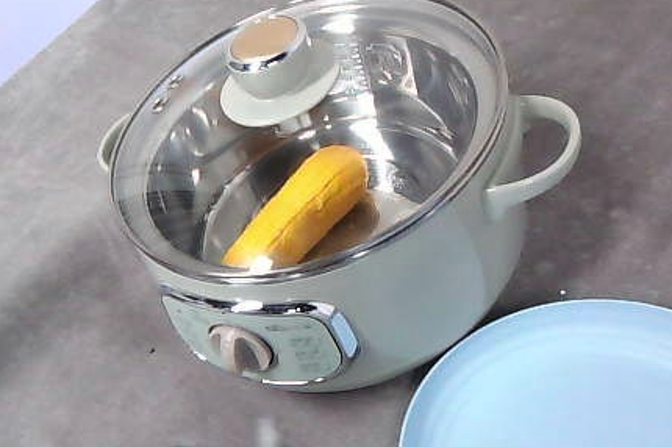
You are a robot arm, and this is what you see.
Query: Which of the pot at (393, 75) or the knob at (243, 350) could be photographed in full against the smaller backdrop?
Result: The knob
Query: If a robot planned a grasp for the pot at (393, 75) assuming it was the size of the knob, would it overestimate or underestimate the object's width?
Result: Underestimate
